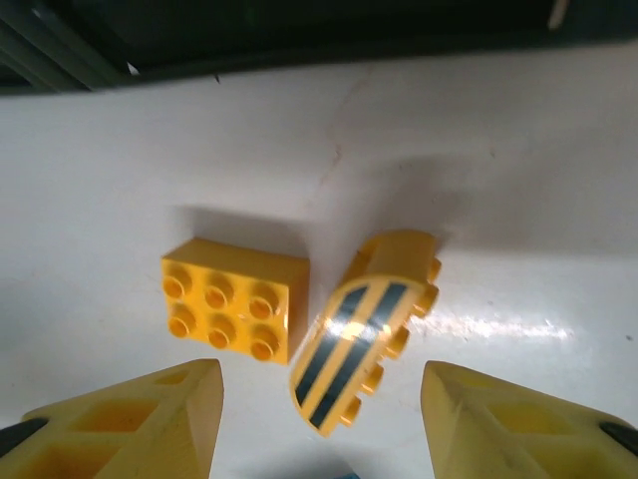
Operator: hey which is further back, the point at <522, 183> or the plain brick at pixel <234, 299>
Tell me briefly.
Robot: The plain brick at pixel <234, 299> is farther.
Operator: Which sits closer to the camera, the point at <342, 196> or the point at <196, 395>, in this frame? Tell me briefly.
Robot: The closer one is the point at <196, 395>.
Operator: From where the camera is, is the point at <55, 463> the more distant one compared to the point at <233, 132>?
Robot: no
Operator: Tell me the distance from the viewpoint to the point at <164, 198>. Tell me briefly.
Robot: Looks like 146 mm.
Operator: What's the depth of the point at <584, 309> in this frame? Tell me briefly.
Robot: Looks like 112 mm.
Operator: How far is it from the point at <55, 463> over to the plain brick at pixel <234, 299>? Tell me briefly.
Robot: Around 72 mm.
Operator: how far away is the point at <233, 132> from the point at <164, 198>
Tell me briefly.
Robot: Around 40 mm.
